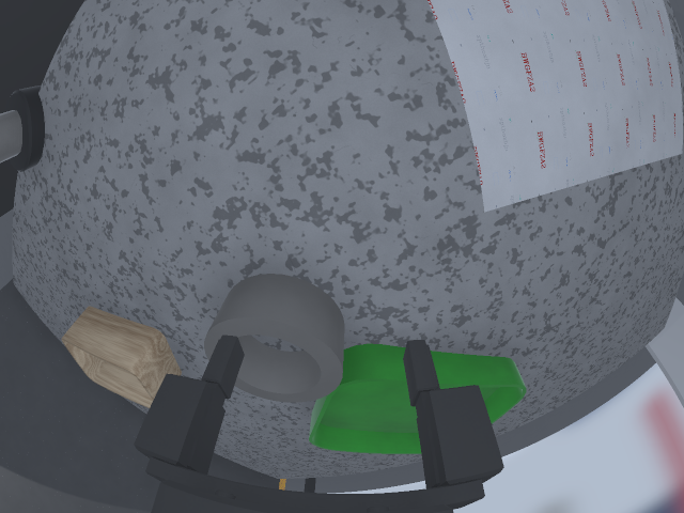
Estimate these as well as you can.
Is the spot at (130, 111) in front of the tray at (388, 404), as seen from the camera?
1: Yes
2: No
1
Is the spot at (372, 155) in front of the bin at (122, 352), as seen from the camera?
1: Yes
2: No
1
Is the spot at (285, 254) in front of the spot at (271, 75), as seen from the camera?
1: No
2: Yes
1
distance from camera to the spot at (332, 71)?
1: 12.8cm
2: 7.1cm
1
need distance the bin at (122, 352) to the spot at (271, 75)
1: 8.1cm
2: 15.4cm
3: 29.1cm
4: 4.3cm
3
Tell me how far into the scene the spot at (494, 99) sits, measured from the camera.
1: 12.8cm
2: 23.3cm
1
